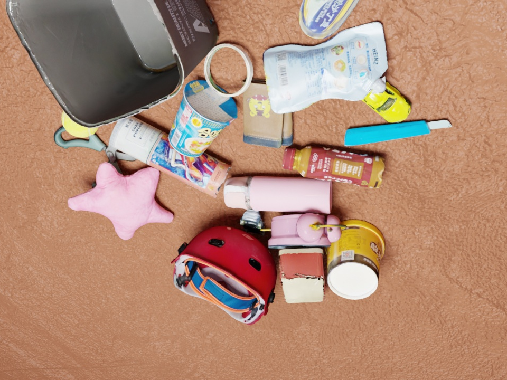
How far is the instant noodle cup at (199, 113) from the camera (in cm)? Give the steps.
Opposite edges: (215, 91), (177, 151)
Actual size ~ 12.3 cm
Apparent size = sqrt((215 - 177)**2 + (151 - 91)**2) = 71 px
Focal length ~ 480 px
Depth = focal length * actual size / apparent size = 480 * 12.3 / 71 = 83.2 cm
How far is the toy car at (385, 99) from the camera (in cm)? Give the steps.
Opposite edges: (370, 89), (405, 119)
Actual size ~ 7.4 cm
Apparent size = sqrt((405 - 370)**2 + (119 - 89)**2) = 46 px
Depth = focal length * actual size / apparent size = 480 * 7.4 / 46 = 77.2 cm
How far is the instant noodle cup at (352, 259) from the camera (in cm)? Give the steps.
Opposite edges: (355, 219), (355, 299)
Actual size ~ 15.4 cm
Apparent size = 299 - 219 = 80 px
Depth = focal length * actual size / apparent size = 480 * 15.4 / 80 = 92.4 cm
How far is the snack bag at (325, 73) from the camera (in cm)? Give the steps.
Opposite edges: (267, 86), (387, 56)
Actual size ~ 19.4 cm
Apparent size = sqrt((387 - 267)**2 + (86 - 56)**2) = 124 px
Depth = focal length * actual size / apparent size = 480 * 19.4 / 124 = 75.1 cm
